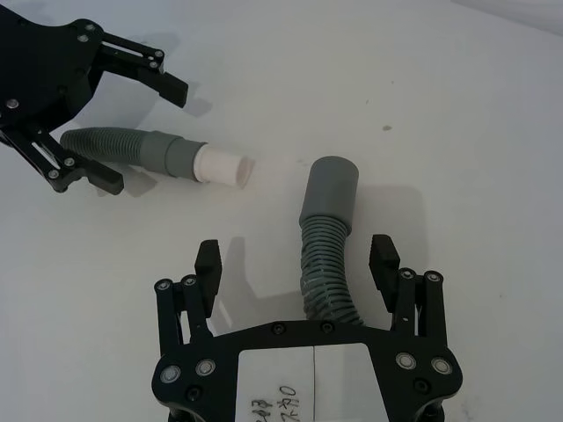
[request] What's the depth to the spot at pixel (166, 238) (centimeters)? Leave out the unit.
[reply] 23.3
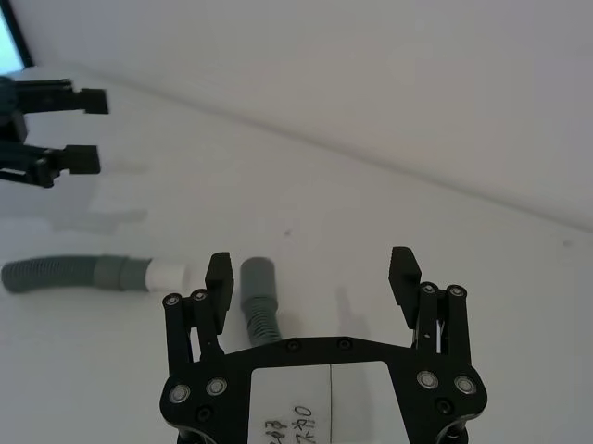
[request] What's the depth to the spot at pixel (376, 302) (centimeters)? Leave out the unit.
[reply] 33.4
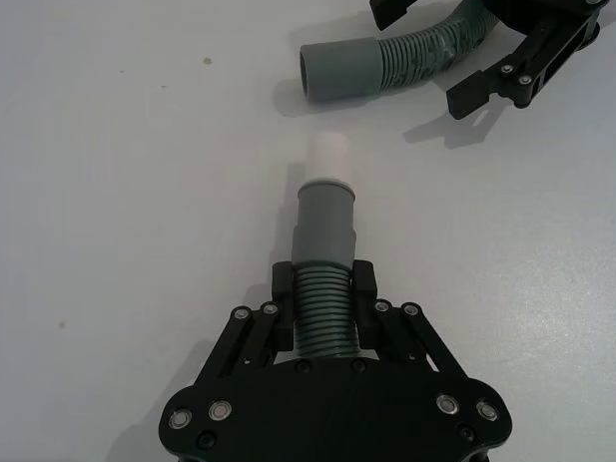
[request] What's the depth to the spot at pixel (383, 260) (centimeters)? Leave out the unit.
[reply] 17.8
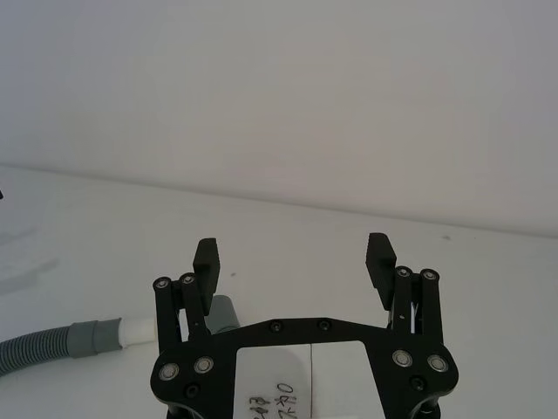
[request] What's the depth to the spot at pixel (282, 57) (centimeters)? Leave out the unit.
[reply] 41.0
